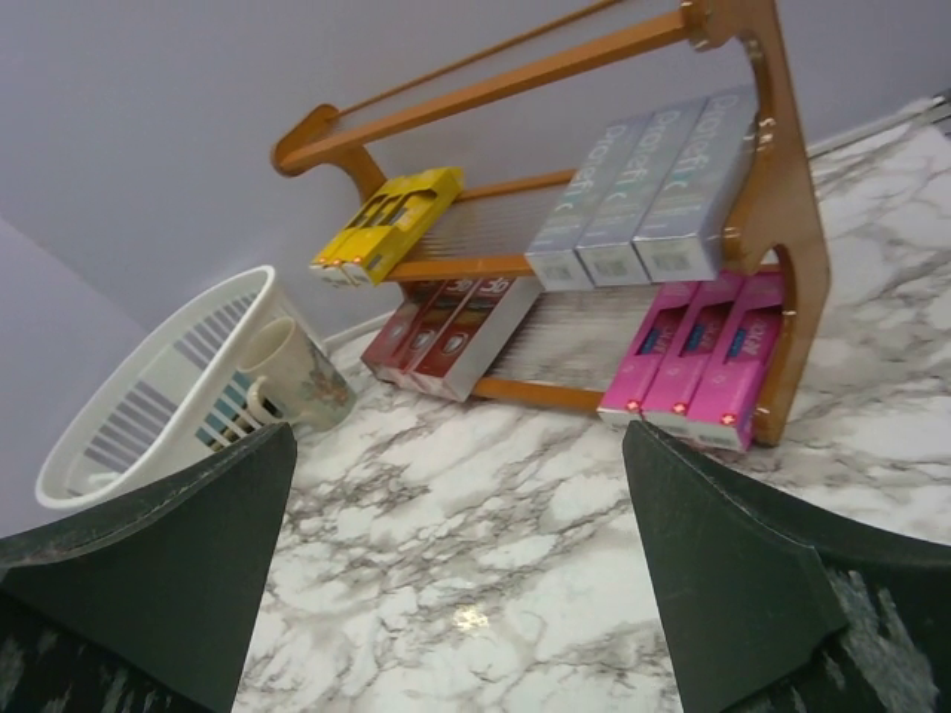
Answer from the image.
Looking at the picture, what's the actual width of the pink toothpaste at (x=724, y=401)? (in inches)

1.6

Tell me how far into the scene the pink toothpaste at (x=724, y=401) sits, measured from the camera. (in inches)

16.7

